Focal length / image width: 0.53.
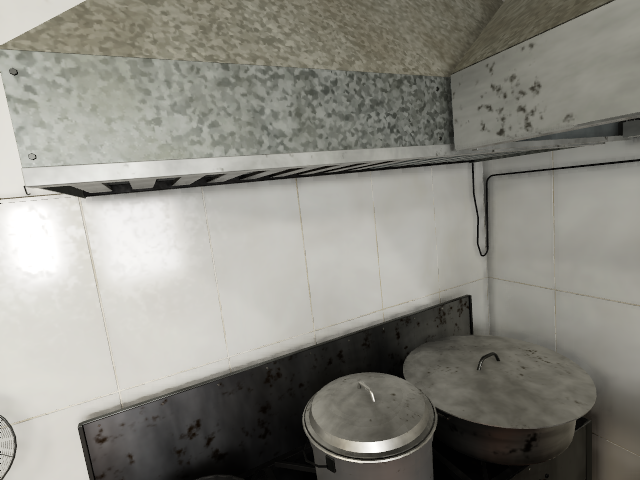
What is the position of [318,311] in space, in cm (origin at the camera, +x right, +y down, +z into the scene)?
(-0.6, 28.1, 135.9)

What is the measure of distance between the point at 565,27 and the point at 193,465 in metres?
1.479

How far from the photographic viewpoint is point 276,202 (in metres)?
1.248

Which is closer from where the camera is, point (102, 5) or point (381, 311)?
point (102, 5)

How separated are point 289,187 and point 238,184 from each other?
7.36 inches

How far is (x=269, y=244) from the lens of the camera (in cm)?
124.7

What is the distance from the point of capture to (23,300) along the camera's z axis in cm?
94.1

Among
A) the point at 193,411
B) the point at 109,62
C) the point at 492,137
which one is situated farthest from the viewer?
the point at 193,411

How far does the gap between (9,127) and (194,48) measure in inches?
26.61

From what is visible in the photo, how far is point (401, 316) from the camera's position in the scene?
1.497 meters

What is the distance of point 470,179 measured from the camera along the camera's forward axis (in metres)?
1.691

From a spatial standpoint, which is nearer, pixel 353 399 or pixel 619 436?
pixel 353 399

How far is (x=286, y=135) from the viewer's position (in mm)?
665

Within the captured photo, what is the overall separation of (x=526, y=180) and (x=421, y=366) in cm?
94.4

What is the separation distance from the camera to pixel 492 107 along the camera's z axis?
28.70 inches

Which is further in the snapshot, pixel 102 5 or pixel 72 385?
pixel 72 385

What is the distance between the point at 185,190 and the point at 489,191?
4.628 ft

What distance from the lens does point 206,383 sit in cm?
112.6

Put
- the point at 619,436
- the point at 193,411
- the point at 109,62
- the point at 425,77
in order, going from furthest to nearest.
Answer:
1. the point at 619,436
2. the point at 193,411
3. the point at 425,77
4. the point at 109,62

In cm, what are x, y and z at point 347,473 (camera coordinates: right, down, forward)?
(7.1, 60.4, 89.5)

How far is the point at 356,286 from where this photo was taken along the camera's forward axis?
56.40 inches

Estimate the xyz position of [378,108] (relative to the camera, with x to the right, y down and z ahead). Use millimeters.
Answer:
(128, -287, 756)

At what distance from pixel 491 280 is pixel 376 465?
4.058 feet
